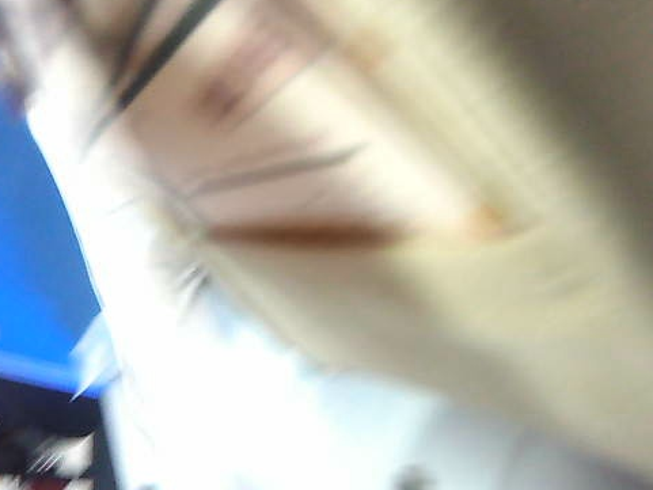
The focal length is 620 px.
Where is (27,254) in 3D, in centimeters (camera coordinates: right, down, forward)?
(-25.4, 0.8, 53.2)

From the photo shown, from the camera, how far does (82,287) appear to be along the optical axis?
55.3 cm

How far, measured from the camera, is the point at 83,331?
55.9cm

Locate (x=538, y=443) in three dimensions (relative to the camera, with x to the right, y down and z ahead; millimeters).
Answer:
(55, 51, 158)

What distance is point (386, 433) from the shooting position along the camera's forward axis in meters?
0.214

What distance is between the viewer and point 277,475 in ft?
0.884

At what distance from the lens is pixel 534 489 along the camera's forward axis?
15.5 centimetres

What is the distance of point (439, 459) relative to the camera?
18.8 cm

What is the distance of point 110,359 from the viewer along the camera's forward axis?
1.770ft

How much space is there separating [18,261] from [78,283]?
0.051 metres

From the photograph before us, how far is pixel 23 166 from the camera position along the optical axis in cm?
52.1

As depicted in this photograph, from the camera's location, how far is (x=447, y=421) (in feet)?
0.622

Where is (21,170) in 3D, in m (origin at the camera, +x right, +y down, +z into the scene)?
(-0.254, -0.062, 0.521)
